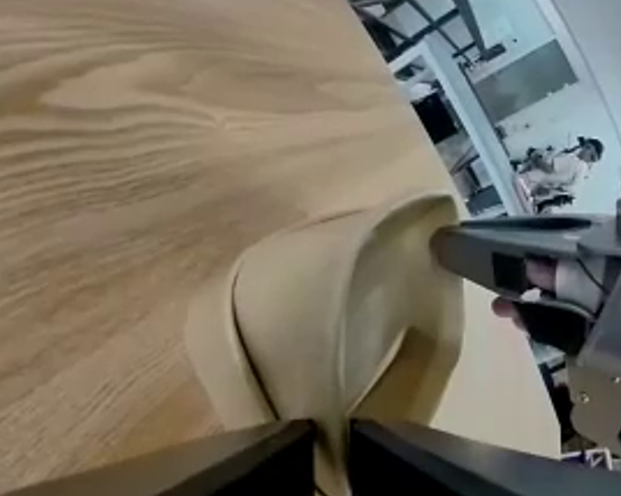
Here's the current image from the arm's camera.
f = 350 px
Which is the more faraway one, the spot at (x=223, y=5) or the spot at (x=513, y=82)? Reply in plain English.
Looks like the spot at (x=513, y=82).
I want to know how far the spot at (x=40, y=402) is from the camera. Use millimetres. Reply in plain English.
Looks like 96 millimetres.
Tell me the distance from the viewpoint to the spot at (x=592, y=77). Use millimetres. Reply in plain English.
The depth is 3308 millimetres.
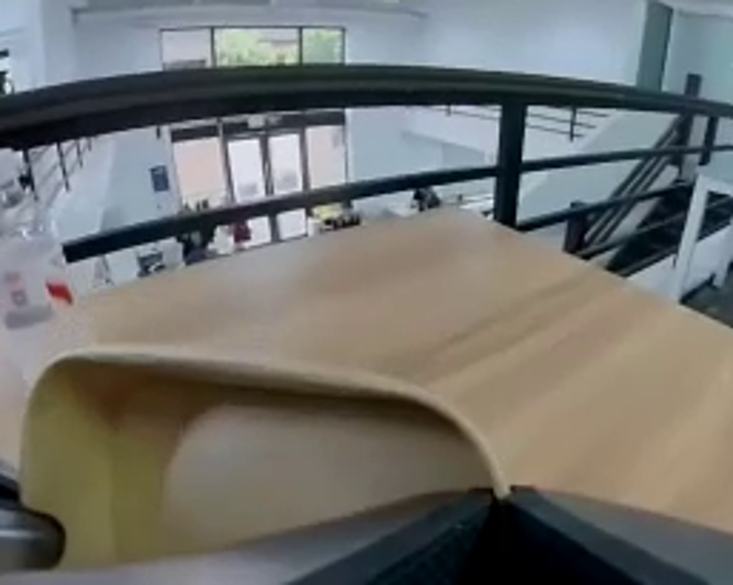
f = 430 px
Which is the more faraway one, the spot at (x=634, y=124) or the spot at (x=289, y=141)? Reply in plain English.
Looks like the spot at (x=289, y=141).
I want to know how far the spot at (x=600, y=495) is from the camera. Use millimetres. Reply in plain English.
Looks like 252 millimetres.
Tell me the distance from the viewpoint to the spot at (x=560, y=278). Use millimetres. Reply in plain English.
The depth is 528 millimetres.
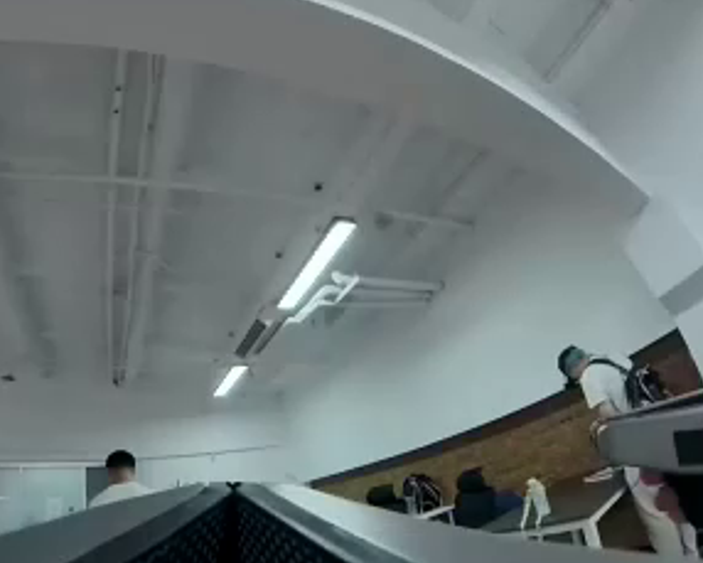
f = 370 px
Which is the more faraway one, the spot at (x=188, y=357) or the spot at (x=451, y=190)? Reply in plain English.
Looks like the spot at (x=188, y=357).
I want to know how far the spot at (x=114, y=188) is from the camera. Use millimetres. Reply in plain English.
Looks like 2100 millimetres.
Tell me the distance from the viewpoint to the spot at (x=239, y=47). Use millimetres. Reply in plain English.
The depth is 758 millimetres.
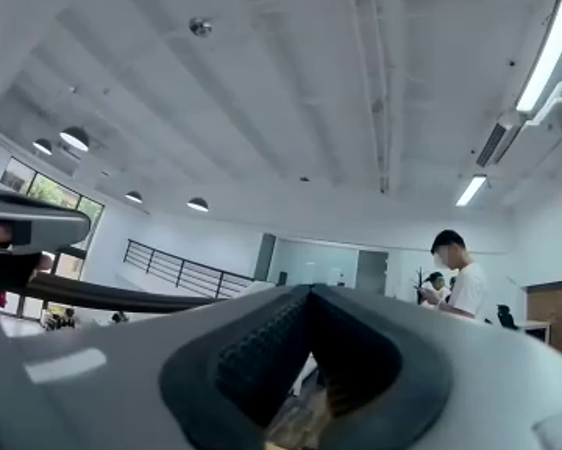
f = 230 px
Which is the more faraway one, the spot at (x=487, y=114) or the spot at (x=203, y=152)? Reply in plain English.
Looks like the spot at (x=203, y=152).
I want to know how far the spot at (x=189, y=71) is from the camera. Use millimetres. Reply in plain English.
Looks like 2615 millimetres.
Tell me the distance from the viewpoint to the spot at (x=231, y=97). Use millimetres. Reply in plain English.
The depth is 3221 millimetres.
